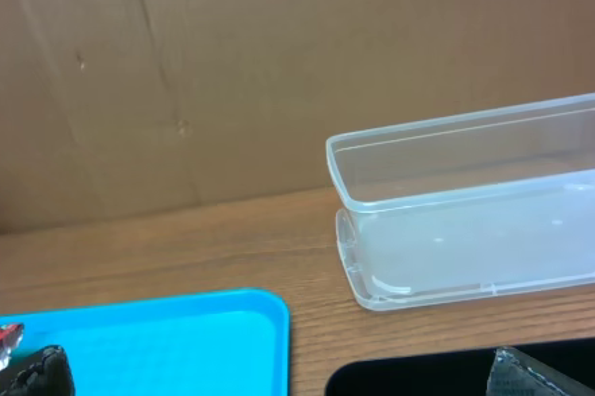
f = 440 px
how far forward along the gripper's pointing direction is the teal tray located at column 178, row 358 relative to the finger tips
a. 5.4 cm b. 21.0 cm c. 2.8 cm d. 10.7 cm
b
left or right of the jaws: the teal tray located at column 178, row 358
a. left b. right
a
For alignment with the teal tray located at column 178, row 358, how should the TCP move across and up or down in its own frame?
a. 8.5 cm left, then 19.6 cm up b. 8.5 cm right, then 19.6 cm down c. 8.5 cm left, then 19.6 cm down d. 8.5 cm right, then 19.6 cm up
c
